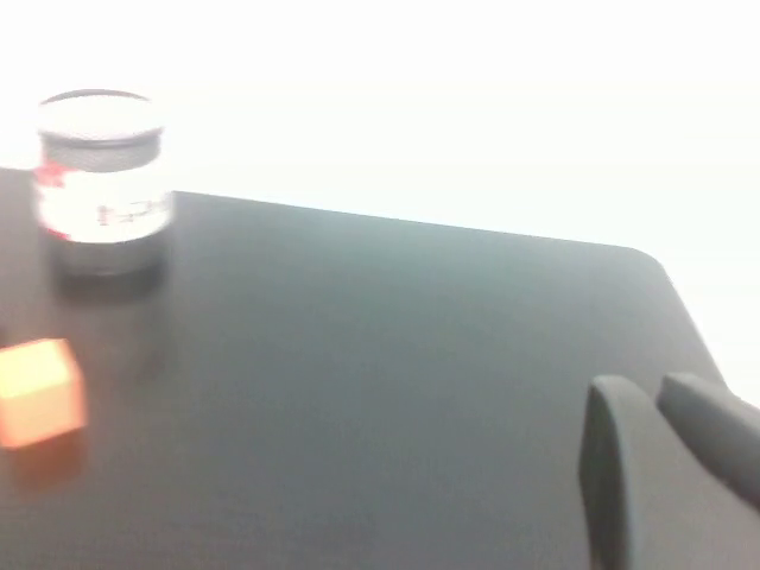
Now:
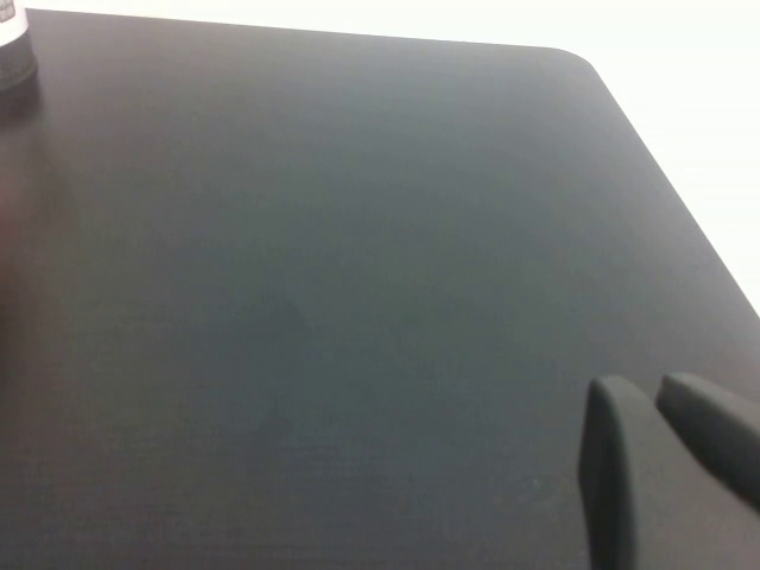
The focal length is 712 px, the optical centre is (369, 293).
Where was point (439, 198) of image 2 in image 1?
[472, 433]
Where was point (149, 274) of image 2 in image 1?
[206, 515]
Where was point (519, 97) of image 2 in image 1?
[547, 322]
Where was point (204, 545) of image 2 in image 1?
out of view
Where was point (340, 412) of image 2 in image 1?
out of view
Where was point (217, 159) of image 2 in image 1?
[272, 391]
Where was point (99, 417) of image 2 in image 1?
out of view
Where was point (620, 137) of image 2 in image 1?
[643, 365]
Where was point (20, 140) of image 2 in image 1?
[102, 372]
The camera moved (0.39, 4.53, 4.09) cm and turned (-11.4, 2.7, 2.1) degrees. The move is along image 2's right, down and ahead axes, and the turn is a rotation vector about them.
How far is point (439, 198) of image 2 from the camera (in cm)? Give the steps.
In image 1: (472, 433)
Lens distortion: small
Corrected for the turn = (472, 433) rotated by (11.4, -2.7, -2.1) degrees = (439, 286)
Parallax in y = 286 − 198 = 88 px
Pixels from centre = 286 − 293 = -7 px
Depth = (focal length × move down − pixels from centre × move ahead) / parallax = (712 × 4.53 − (-7) × 4.09) / 88 = (3225.36 − (-28.63)) / 88 = 3253.99 / 88 = 37.0 cm
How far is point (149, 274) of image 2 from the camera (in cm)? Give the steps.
In image 1: (206, 515)
Lens distortion: small
Corrected for the turn = (206, 515) rotated by (11.4, -2.7, -2.1) degrees = (183, 375)
Parallax in y = 375 − 274 = 101 px
Pixels from centre = 375 − 293 = 82 px
Depth = (focal length × move down − pixels from centre × move ahead) / parallax = (712 × 4.53 − 82 × 4.09) / 101 = (3225.36 − 335.38) / 101 = 2889.98 / 101 = 28.6 cm
